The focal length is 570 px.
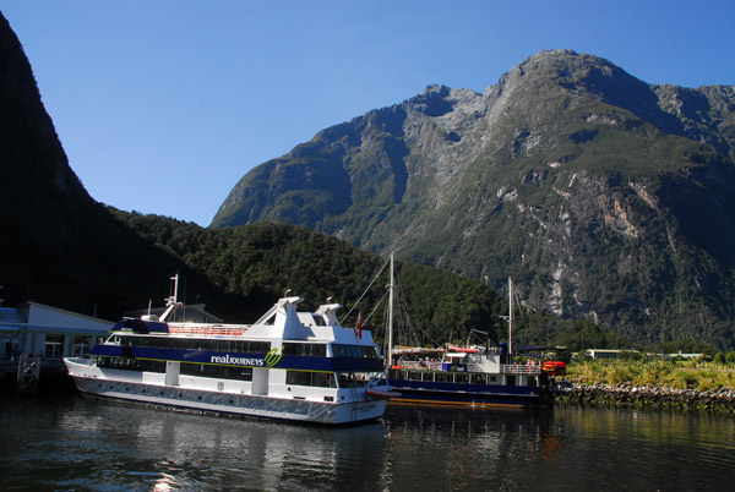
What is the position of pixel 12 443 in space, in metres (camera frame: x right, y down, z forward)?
(-16.42, 9.16, 26.25)

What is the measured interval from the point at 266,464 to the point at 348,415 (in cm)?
978

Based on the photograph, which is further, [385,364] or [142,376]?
[385,364]

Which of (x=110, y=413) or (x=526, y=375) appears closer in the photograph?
(x=110, y=413)

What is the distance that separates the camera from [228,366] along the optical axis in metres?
37.3

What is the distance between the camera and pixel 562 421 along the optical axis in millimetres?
43719

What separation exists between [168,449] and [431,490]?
519 inches

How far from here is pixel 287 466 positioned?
2505cm

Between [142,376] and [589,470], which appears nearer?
[589,470]

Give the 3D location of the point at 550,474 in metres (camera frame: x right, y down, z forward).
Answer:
(8.28, 10.33, 25.64)

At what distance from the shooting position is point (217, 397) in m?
37.2

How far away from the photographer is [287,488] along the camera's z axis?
21797 mm

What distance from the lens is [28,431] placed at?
1145 inches

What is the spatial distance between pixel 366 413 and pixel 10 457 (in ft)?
62.9

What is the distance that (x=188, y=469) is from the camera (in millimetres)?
23969

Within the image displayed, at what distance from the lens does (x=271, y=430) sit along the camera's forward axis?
33.2 metres

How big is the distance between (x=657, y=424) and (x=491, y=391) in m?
13.8

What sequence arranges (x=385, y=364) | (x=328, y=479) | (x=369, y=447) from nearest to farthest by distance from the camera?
(x=328, y=479) < (x=369, y=447) < (x=385, y=364)

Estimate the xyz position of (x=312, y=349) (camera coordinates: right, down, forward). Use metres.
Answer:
(-3.40, 6.46, 35.41)

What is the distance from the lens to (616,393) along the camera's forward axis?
61.6 meters

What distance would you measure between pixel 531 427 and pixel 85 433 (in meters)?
28.5

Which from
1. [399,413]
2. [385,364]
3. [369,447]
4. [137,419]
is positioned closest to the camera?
[369,447]

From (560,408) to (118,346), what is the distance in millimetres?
39559
